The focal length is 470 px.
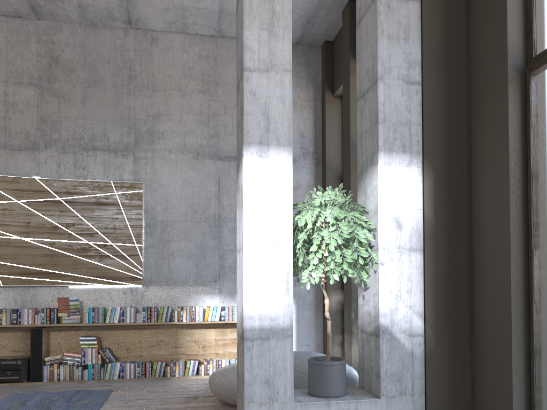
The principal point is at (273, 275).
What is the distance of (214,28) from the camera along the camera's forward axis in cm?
693

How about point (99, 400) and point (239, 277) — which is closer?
point (239, 277)

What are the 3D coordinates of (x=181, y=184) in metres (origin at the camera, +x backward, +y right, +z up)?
(-7.01, -1.37, 1.36)

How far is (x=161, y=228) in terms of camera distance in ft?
22.8

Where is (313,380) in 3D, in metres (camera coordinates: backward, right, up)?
(-4.00, 0.34, -0.90)

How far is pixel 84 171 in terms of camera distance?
266 inches

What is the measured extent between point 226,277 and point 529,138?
454 cm

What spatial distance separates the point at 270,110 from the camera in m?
3.79

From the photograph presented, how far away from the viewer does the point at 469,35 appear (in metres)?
4.12

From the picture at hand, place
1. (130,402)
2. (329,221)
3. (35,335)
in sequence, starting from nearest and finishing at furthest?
(329,221), (130,402), (35,335)

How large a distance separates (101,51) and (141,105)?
37.2 inches

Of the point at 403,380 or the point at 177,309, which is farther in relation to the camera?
the point at 177,309

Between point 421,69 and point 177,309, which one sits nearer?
point 421,69

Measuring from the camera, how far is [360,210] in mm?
4208

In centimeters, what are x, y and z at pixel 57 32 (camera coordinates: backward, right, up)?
(-673, -311, 349)

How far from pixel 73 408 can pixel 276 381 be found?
8.32 feet

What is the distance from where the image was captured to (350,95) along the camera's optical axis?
621 cm

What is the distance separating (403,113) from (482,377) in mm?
2333

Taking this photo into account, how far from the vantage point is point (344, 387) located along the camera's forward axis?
158 inches

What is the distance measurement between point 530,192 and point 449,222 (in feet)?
2.21

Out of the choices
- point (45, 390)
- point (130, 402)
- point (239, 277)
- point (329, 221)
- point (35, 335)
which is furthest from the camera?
point (35, 335)

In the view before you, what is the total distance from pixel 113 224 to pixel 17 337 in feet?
6.71

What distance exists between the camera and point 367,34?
13.8ft
